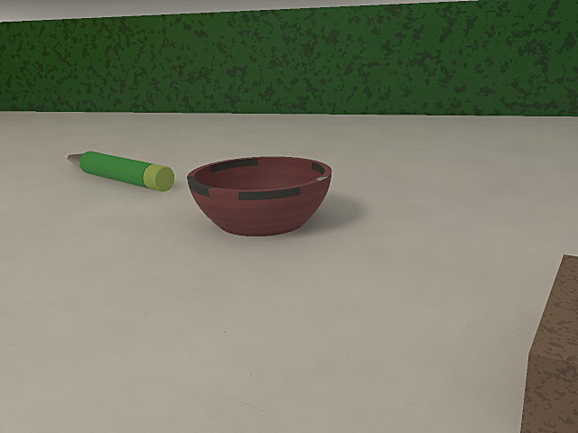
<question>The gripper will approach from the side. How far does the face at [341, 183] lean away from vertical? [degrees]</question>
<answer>90°</answer>
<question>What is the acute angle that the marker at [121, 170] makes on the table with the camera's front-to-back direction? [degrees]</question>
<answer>48°</answer>
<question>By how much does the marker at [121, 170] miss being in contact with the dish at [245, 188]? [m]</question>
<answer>0.064 m</answer>
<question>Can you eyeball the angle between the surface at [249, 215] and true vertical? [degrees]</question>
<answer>26°</answer>
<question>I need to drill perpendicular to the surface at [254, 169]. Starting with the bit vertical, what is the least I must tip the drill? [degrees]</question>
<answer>76°</answer>
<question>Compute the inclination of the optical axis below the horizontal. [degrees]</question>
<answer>18°</answer>
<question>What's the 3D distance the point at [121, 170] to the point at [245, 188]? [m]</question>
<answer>0.119 m</answer>
